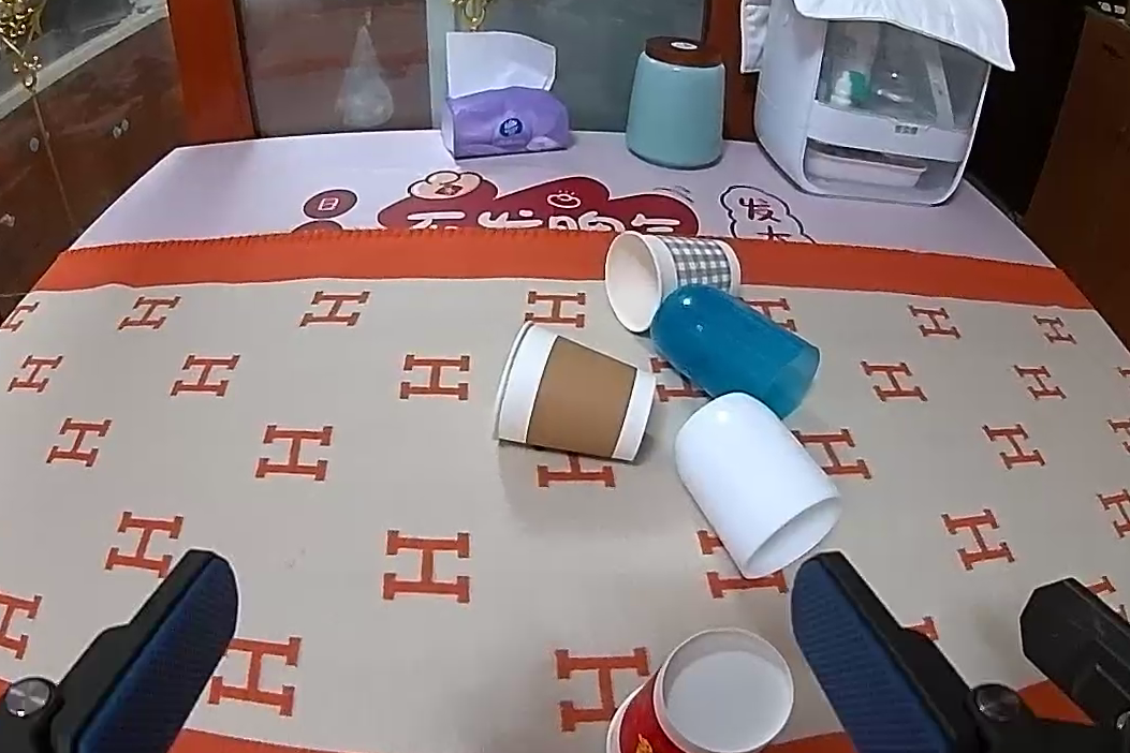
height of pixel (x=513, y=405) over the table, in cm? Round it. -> 5 cm
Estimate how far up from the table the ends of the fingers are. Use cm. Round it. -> 19 cm
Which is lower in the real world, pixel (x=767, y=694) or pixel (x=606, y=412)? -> pixel (x=606, y=412)
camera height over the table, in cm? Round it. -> 31 cm
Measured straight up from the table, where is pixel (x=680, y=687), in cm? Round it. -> 7 cm
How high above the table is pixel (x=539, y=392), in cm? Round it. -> 5 cm
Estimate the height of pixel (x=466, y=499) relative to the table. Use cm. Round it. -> 0 cm
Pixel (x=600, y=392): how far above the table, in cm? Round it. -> 5 cm
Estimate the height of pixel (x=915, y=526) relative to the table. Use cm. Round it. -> 0 cm
